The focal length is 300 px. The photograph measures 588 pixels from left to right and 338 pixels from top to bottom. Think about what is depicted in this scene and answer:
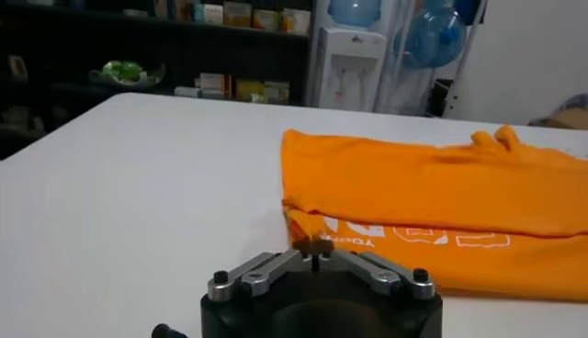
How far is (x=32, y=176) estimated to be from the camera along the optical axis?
320 mm

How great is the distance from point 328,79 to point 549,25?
55.70 inches

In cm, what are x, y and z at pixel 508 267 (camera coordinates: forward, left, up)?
(26.6, -19.0, -8.6)

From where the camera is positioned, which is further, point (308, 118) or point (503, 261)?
point (308, 118)

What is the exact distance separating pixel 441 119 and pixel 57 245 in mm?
649

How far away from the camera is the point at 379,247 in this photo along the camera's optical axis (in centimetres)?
27.4

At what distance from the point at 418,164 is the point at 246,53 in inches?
62.02

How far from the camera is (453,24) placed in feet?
4.52

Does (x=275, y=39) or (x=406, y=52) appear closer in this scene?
(x=406, y=52)

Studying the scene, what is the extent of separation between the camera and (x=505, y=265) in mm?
268

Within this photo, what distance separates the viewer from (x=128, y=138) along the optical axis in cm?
41.7

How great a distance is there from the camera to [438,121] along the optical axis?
0.62 metres

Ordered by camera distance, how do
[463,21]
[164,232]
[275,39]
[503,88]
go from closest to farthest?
[164,232], [463,21], [275,39], [503,88]

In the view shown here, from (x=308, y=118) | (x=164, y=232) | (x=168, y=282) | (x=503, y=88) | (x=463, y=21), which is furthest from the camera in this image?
(x=503, y=88)

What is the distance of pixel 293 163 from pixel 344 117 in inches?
9.23

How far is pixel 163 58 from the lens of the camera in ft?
5.79

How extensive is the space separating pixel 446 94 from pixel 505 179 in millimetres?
1503

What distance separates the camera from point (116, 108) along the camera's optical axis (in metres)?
0.50

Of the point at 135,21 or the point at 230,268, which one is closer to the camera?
the point at 230,268

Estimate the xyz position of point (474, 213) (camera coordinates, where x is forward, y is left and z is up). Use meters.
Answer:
(0.338, -0.202, -0.048)

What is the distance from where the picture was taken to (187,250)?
25.4 cm

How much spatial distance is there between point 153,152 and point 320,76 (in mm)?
1288

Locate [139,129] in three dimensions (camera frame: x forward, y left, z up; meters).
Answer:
(0.447, 0.233, 0.062)
